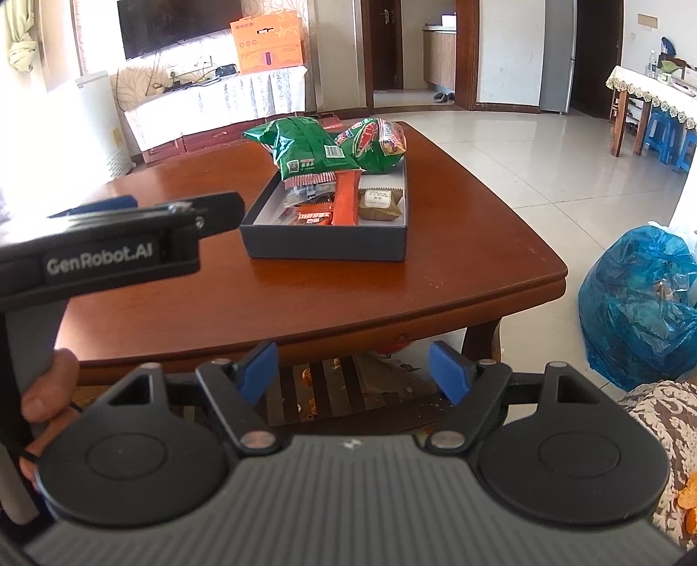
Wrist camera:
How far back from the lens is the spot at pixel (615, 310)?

0.573 metres.

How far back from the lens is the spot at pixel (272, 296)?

0.300 metres.

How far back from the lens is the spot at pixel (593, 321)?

0.667 metres.

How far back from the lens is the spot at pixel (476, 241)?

0.342 metres.

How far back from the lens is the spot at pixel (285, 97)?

1.812 metres.

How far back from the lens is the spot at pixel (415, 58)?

3.239 metres.

